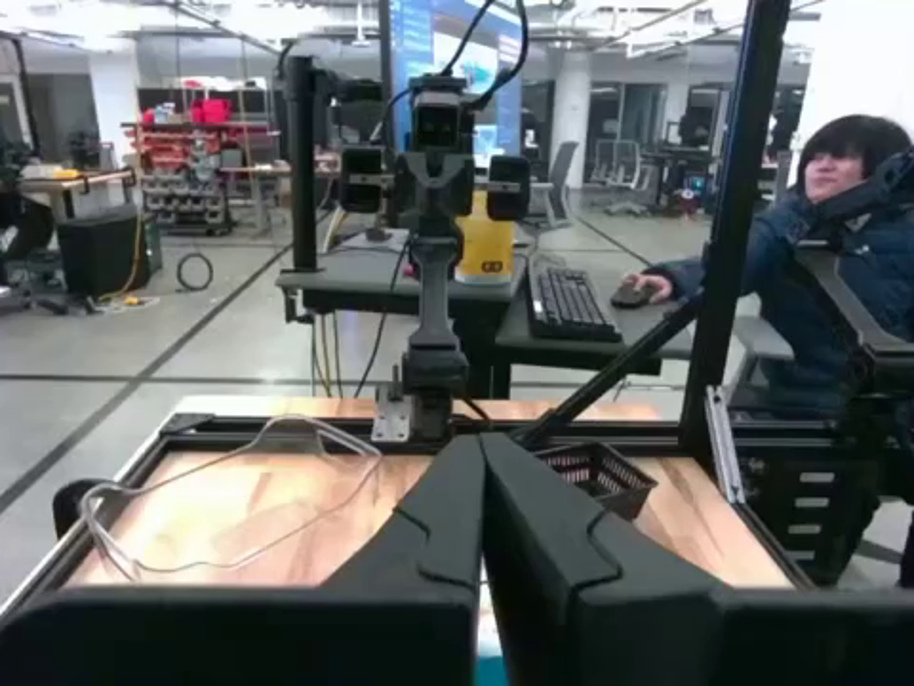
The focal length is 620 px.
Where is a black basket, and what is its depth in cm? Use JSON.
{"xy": [595, 467], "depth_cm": 77.6}
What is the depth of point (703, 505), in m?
0.740
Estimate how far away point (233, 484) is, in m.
0.780
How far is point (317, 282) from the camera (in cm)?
119.2
